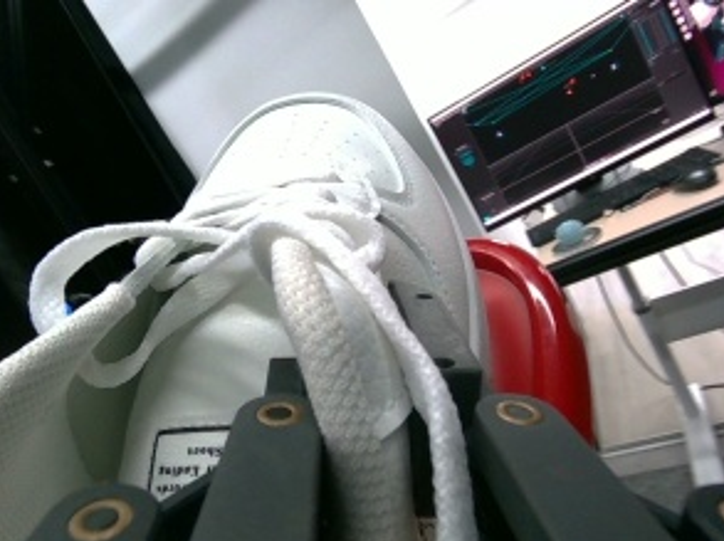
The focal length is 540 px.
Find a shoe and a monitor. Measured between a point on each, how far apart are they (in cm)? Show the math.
Shoe: at (305, 295), depth ≈ 8.8 cm
Monitor: at (581, 107), depth ≈ 137.3 cm
Gap in the image plane ≈ 83.1 cm
Depth gap = 137.3 - 8.8 = 128.5 cm
Straight-line distance = √(gap in the image plane² + depth gap²) = √(83.1² + 128.5²) = 153.0 cm
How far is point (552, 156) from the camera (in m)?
1.43
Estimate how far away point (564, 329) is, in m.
0.20
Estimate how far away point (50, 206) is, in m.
1.38
